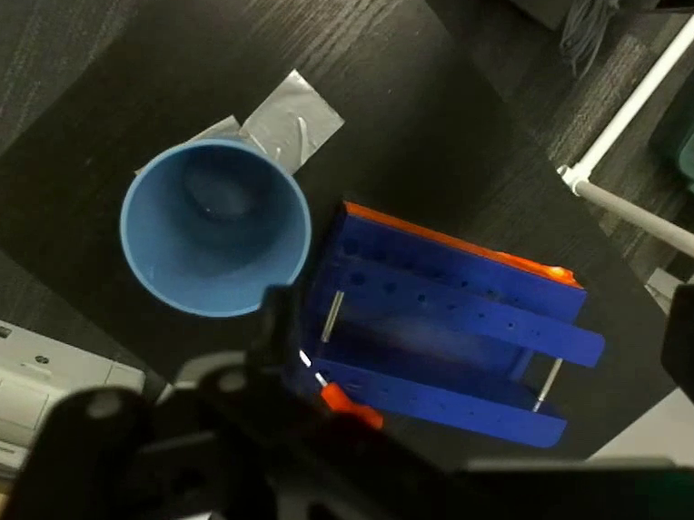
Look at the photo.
> need distance the point at (560, 93) to the point at (312, 65)
[centimetres] No need to be exact. Use a full sentence.
The actual distance between the point at (560, 93) and the point at (312, 65) is close to 119 centimetres.
> What distance is there between the point at (510, 172) and the point at (276, 66)? [centimetres] No need to be exact. Use a full sentence.
In the real scene, the point at (510, 172) and the point at (276, 66) are separated by 18 centimetres, point to point.
> Along the viewing direction, how far away is the point at (312, 65)? [centimetres] No need to be exact. Use a full sentence.
The distance between the lens and the point at (312, 65) is 44 centimetres.
> Find the distance between the point at (329, 261) and the camera. [centimetres] No need to be exact. Use a full sentence.
From the lens, the point at (329, 261) is about 44 centimetres away.
> quick q: the point at (445, 49) farther from cam than the point at (2, 411)? (yes/no)
no
> The point at (2, 411) from the point at (445, 49), distance? [centimetres] No need to be exact. Use a full sentence.
A string stretched from the point at (2, 411) to the point at (445, 49) would measure 130 centimetres.
